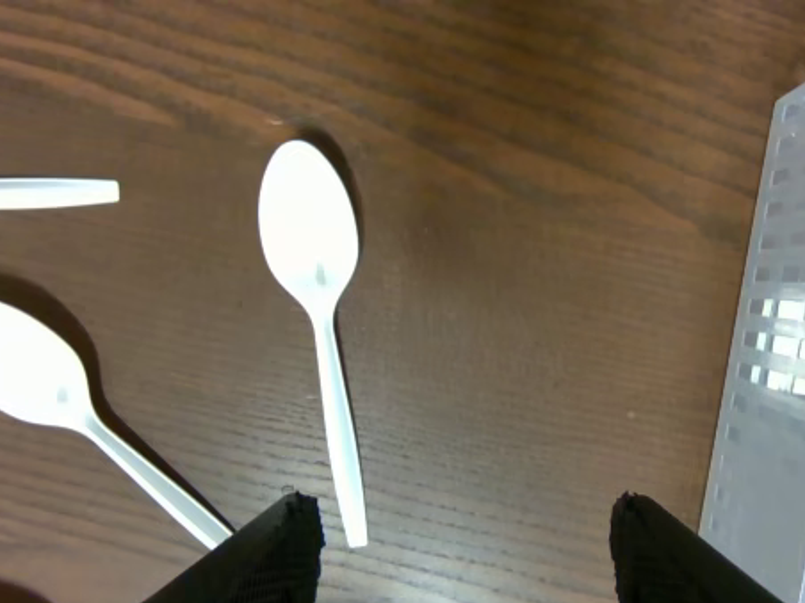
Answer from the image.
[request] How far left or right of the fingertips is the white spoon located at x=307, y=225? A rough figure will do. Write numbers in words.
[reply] Left six centimetres.
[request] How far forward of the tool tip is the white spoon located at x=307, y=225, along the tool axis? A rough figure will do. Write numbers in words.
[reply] Fifteen centimetres.
